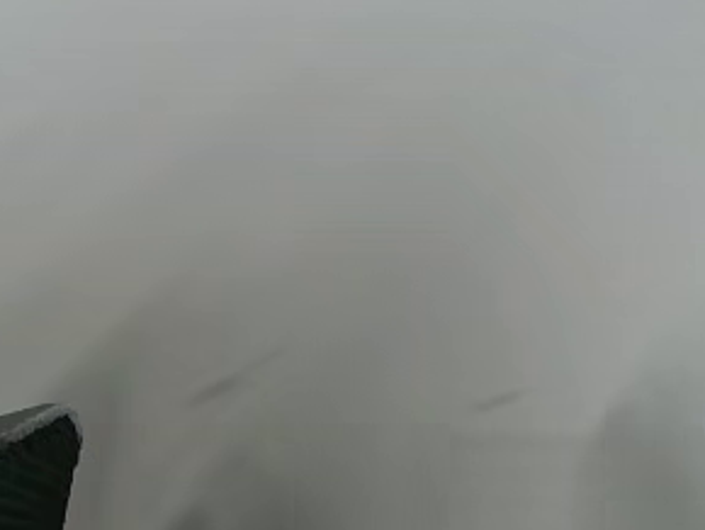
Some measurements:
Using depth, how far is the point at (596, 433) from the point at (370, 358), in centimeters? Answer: 2.9 centimeters
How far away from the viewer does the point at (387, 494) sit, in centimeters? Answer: 11.2 centimeters
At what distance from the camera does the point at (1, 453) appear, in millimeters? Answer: 74 millimeters
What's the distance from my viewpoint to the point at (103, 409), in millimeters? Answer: 119 millimeters
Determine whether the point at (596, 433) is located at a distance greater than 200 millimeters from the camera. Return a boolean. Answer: false
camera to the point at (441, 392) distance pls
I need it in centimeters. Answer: 11.9 centimeters
